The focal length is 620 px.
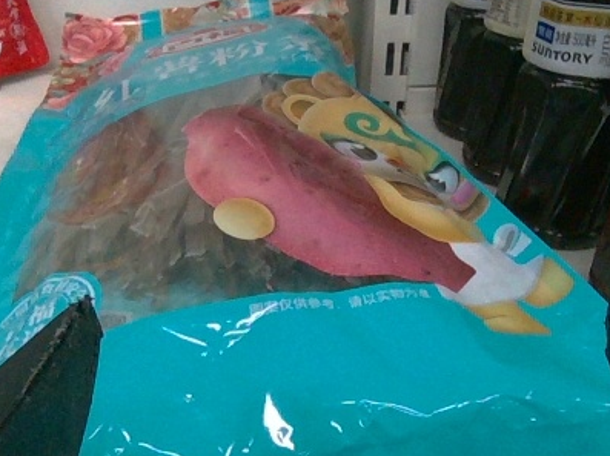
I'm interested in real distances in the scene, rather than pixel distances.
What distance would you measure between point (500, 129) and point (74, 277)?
0.278 m

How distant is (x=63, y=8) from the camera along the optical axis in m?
0.471

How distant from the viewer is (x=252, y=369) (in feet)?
0.552

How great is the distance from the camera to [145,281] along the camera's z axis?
193 millimetres

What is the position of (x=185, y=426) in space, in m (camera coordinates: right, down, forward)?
(-0.030, 0.050, 0.158)

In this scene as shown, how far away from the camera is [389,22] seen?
475 mm

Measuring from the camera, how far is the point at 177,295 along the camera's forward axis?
18.7 cm

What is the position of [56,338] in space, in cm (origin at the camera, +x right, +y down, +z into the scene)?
(-3.4, 1.5, 8.6)

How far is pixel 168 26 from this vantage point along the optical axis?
0.430m

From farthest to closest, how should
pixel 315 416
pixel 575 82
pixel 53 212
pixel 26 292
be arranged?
pixel 575 82 → pixel 53 212 → pixel 26 292 → pixel 315 416

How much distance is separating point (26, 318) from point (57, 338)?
115mm

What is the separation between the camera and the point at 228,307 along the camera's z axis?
182 mm

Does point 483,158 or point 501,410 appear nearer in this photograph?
point 501,410

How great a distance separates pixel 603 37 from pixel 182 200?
0.209 meters

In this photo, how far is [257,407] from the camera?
16.1 centimetres

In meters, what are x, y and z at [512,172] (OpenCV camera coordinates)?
(0.117, -0.032, 0.349)

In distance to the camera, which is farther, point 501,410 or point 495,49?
point 495,49

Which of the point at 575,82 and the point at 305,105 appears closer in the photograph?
the point at 305,105

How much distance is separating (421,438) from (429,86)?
40.4 centimetres

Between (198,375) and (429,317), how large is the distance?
6.7cm

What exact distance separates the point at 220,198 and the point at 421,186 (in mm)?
71

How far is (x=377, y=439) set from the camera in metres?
0.159

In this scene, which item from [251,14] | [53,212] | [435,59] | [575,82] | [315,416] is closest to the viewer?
[315,416]
